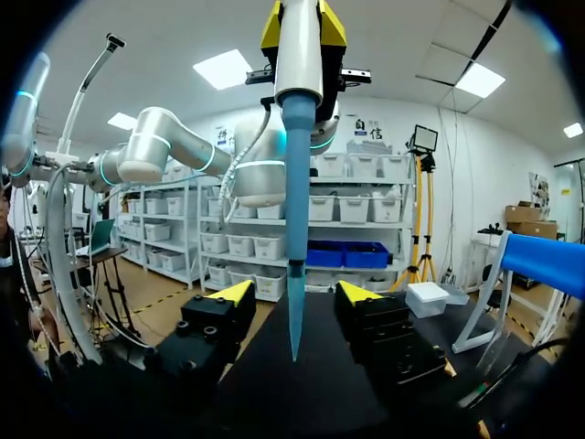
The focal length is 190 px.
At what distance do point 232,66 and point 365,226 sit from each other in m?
2.167

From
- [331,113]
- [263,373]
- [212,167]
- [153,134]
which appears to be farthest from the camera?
[212,167]

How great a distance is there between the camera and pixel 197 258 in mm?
2416

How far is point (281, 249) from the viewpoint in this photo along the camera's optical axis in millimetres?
2008

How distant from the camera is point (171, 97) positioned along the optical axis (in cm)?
200.5

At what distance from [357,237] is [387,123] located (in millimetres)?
1542

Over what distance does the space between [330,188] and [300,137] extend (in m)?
2.154

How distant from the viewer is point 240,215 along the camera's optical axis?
205.3 cm

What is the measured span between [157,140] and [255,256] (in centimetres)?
179.9

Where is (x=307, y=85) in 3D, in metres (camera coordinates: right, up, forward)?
(0.005, 0.058, 0.074)

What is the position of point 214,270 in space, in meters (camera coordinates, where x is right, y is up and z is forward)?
(-0.994, -0.689, 2.123)

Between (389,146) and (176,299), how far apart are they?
3.172m

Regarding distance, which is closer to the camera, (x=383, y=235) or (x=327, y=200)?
(x=327, y=200)

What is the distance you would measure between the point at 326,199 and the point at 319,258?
543 millimetres

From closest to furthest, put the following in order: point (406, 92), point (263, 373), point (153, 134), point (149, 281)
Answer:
point (263, 373)
point (153, 134)
point (406, 92)
point (149, 281)

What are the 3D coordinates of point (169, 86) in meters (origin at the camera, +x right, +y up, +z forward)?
(-1.694, 1.697, 1.737)

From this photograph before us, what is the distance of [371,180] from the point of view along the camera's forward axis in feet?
5.506

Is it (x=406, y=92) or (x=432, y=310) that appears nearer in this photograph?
(x=432, y=310)

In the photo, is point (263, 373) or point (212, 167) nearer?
point (263, 373)

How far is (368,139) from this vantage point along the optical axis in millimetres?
2186

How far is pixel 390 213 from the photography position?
1610 mm

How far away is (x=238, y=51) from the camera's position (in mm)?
1344

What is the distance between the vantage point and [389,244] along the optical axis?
2132 millimetres
